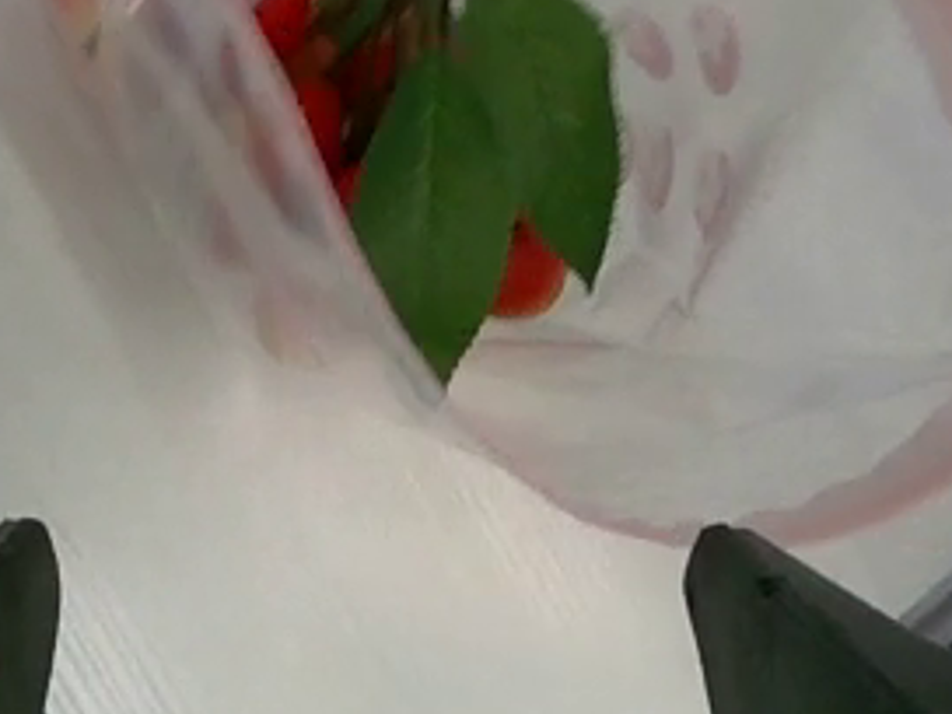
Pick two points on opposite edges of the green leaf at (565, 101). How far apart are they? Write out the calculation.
Real size ≈ 3.2 cm
Edges: (495, 131), (612, 82)
Size in pixels = √((612 − 495)² + (131 − 82)²) = 127 px
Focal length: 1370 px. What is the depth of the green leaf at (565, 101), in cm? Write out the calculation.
Distance = focal length × real size ÷ size in pixels = 1370 × 3.2 ÷ 127 = 34.5 cm
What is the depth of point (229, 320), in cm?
47.2
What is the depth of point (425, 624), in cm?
48.9
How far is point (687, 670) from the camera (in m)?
0.54
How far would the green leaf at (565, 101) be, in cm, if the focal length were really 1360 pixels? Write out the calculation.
Distance = focal length × real size ÷ size in pixels = 1360 × 3.2 ÷ 127 = 34.3 cm
